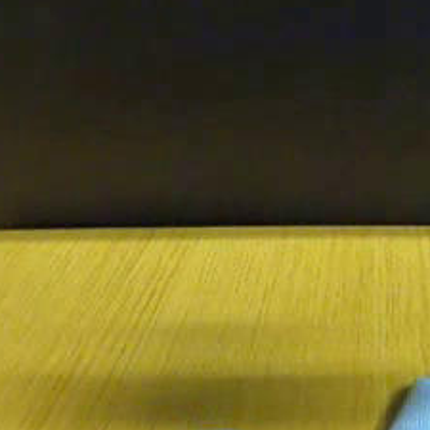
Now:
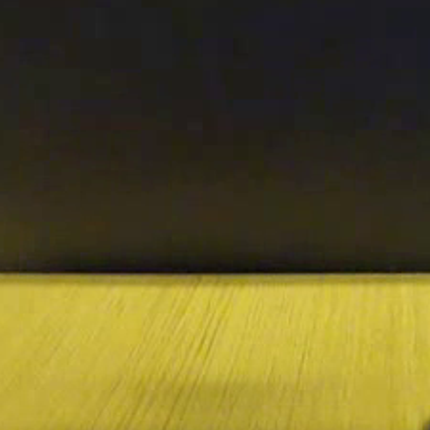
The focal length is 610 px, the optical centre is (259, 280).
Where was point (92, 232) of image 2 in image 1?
[34, 182]
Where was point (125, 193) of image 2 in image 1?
[64, 138]
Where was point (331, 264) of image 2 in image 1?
[295, 217]
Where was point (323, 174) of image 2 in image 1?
[281, 111]
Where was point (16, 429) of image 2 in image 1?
out of view
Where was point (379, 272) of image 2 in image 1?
[349, 226]
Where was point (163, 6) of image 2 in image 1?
out of view
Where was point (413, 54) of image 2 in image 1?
out of view
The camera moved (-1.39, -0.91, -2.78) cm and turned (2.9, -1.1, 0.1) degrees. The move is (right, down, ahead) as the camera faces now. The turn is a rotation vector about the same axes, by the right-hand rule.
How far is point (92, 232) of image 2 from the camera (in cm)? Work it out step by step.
Same point in image 1: (34, 182)
Lens distortion: too large to triangulate
Depth by eye ~ 28.5 cm
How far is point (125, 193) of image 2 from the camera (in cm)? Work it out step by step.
Same point in image 1: (64, 138)
Lens distortion: too large to triangulate
Depth by eye ~ 26.0 cm
